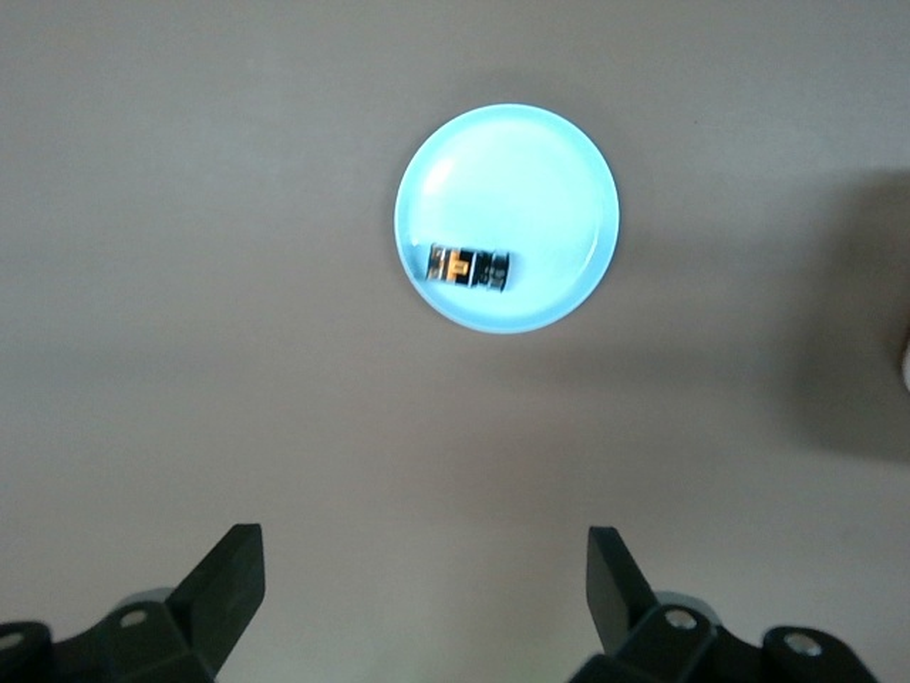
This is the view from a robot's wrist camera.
> distance left right from fingers to the light blue plate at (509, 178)?
right: 5.2 centimetres
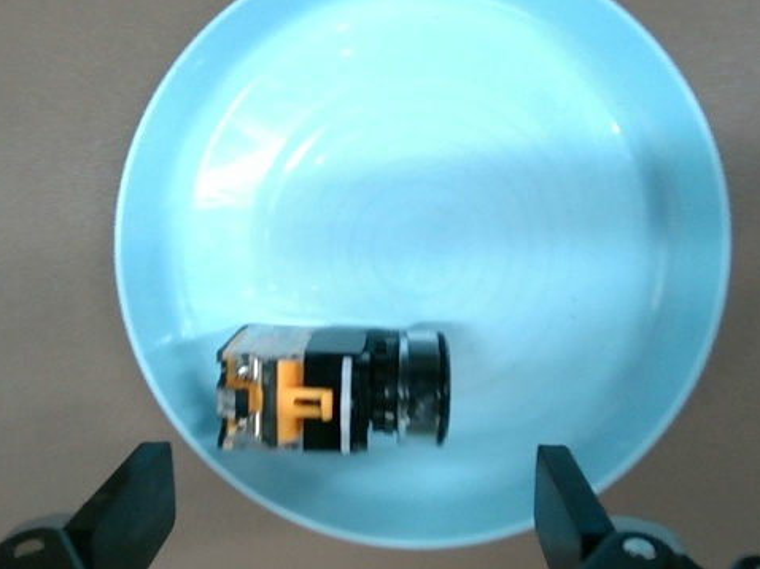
> distance left right from fingers to the light blue plate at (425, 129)?
right: 2.0 centimetres
